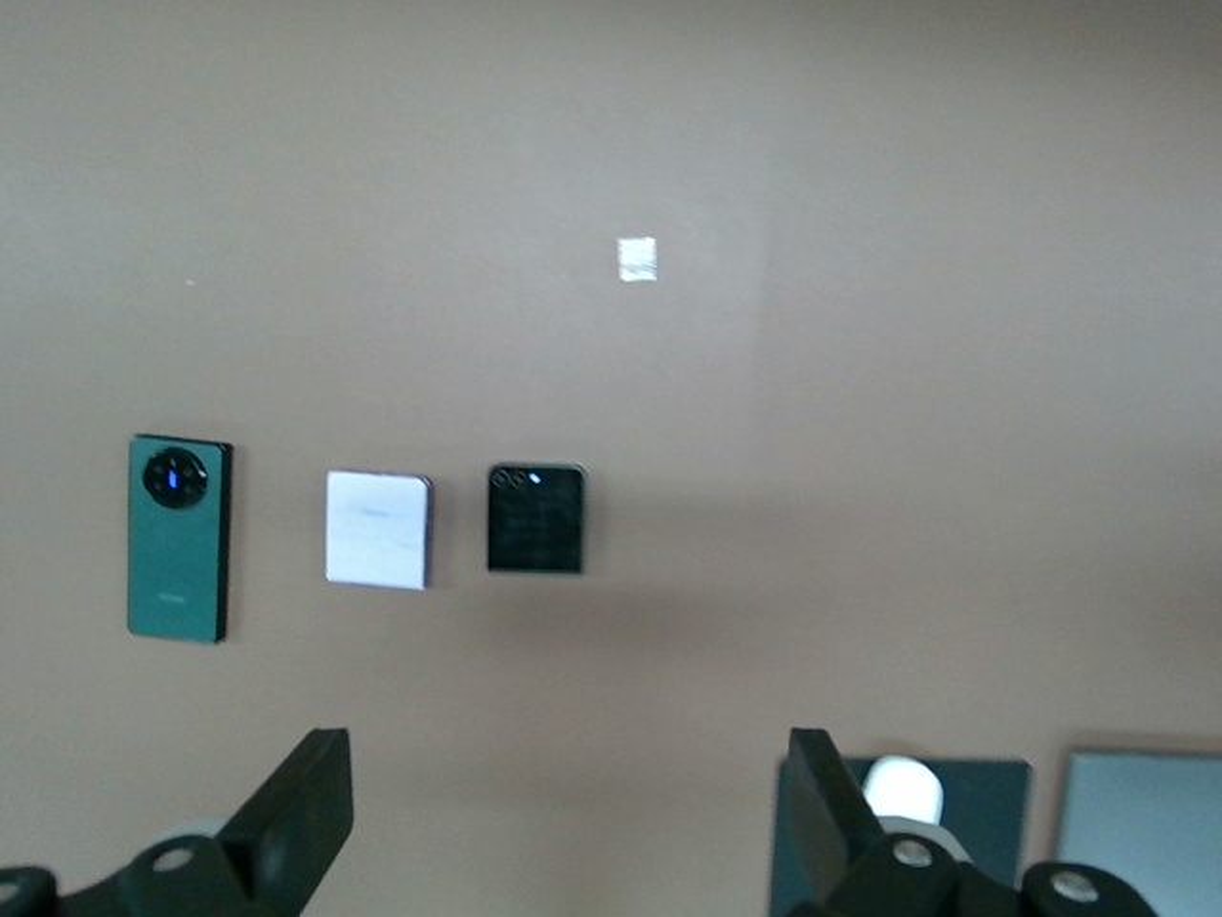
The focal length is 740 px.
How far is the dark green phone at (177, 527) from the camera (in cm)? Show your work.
Real size: about 15.6 cm
Edge pixels: (174, 638), (181, 439)
Apparent size = sqrt((181 - 174)^2 + (638 - 439)^2) = 199 px
Distance = focal length * real size / apparent size = 740 * 15.6 / 199 = 58.0 cm
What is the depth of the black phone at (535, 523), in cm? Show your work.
Real size: about 8.2 cm
Edge pixels: (535, 465), (535, 572)
Apparent size = 572 - 465 = 107 px
Distance = focal length * real size / apparent size = 740 * 8.2 / 107 = 56.7 cm
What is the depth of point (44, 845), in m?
0.599
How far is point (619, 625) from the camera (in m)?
0.574
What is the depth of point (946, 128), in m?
0.518
